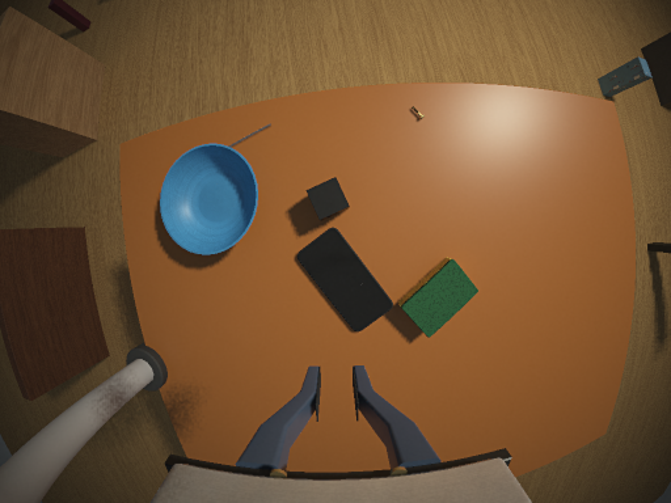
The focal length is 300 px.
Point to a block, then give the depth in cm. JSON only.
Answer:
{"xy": [328, 198], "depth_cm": 38.9}

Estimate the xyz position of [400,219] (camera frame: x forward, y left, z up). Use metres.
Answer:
(0.432, -0.095, 0.047)

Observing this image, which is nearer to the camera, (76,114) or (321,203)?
(321,203)

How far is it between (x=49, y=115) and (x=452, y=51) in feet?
6.101

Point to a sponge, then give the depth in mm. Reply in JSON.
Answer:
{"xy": [438, 296], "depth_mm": 408}

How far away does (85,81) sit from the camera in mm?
991

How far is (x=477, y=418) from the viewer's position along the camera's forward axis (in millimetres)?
455

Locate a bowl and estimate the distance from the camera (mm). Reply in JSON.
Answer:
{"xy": [209, 198], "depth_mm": 433}

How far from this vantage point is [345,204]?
38.9 cm

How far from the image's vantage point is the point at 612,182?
0.412m

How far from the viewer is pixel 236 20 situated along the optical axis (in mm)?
1095

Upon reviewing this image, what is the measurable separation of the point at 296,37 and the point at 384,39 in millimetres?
394

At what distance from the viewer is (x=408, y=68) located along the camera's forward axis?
1101 millimetres

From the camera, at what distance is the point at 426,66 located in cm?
109.7

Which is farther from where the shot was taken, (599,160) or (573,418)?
(573,418)

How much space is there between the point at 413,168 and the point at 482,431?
504 mm

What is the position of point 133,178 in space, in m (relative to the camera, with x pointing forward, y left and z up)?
(0.437, 0.360, 0.129)

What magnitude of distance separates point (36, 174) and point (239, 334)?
2008 mm

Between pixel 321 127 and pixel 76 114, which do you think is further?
pixel 76 114

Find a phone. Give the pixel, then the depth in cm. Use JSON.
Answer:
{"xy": [345, 279], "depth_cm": 43.2}

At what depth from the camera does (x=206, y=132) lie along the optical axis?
0.428 metres
